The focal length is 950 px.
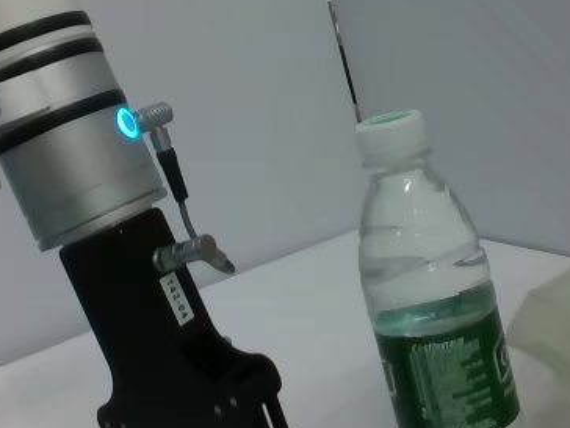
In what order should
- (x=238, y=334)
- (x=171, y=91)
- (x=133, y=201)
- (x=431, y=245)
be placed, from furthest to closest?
(x=171, y=91) → (x=238, y=334) → (x=431, y=245) → (x=133, y=201)

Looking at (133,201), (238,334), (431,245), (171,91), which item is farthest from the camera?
(171,91)

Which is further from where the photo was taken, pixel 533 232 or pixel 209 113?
pixel 209 113

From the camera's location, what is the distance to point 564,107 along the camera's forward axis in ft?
2.215

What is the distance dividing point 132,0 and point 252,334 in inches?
12.71

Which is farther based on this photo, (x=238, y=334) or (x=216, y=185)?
(x=216, y=185)

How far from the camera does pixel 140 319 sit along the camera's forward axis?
0.362 metres

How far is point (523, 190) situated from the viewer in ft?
2.461

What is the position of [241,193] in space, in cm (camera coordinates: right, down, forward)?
(-4.1, -2.0, 90.8)

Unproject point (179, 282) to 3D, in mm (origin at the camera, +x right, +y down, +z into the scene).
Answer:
(-40, 26, 364)

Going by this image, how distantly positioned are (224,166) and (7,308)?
23.3 cm

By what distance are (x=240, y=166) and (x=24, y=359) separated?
10.26 inches

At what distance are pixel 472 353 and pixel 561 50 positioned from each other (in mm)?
308

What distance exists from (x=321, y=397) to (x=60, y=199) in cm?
29.0

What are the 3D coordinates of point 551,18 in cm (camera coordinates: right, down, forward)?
(18.5, -13.6, 65.5)

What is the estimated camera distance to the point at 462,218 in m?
0.434

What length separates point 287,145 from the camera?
3.019 feet

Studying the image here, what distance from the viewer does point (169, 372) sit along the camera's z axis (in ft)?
1.186

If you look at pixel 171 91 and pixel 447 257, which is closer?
pixel 447 257

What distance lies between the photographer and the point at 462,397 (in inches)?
17.02

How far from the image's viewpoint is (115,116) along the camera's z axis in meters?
0.363

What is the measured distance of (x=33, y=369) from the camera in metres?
0.795

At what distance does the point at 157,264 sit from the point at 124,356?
0.132ft
